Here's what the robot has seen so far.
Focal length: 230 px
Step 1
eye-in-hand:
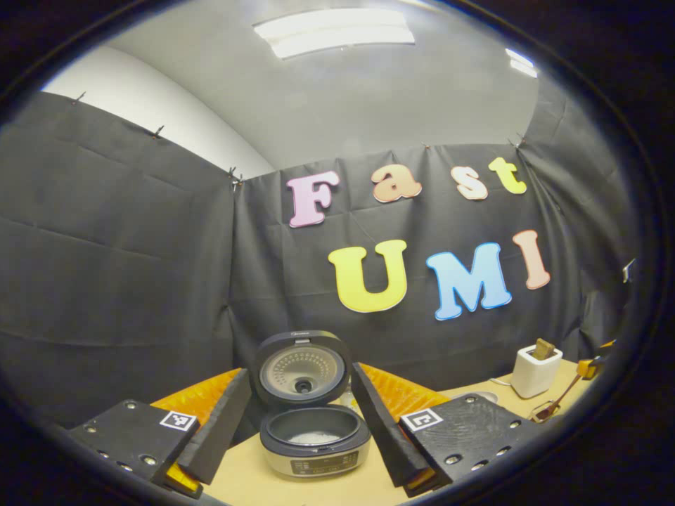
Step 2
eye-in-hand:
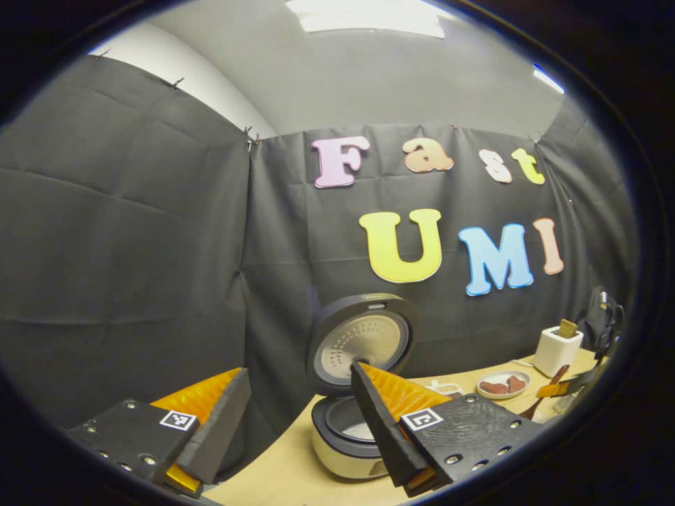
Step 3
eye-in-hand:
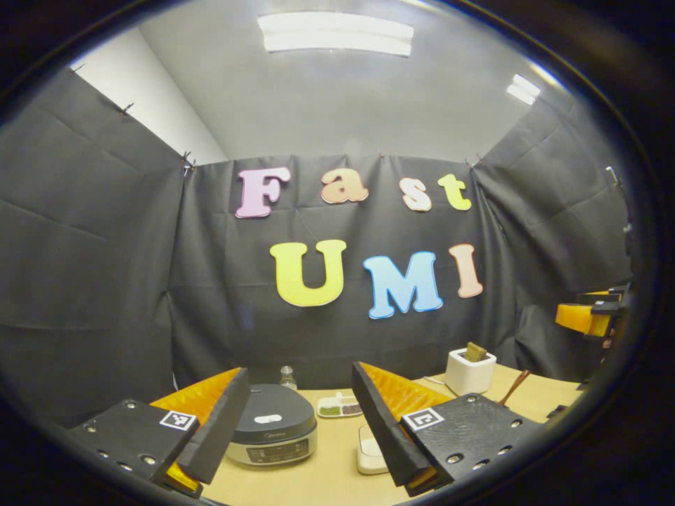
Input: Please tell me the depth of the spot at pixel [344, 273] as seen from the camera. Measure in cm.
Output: 102.2
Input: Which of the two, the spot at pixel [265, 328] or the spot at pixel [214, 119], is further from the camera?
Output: spot at pixel [214, 119]
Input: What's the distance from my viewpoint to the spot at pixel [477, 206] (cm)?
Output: 119.4
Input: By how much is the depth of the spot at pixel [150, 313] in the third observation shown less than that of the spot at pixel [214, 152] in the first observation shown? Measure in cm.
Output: 91.9
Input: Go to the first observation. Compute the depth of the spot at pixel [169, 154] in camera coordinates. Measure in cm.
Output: 81.2
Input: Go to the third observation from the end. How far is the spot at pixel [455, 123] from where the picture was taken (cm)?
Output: 197.8
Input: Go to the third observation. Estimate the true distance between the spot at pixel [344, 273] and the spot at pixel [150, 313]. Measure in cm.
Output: 94.7
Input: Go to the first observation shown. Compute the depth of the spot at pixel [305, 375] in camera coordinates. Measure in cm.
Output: 48.5
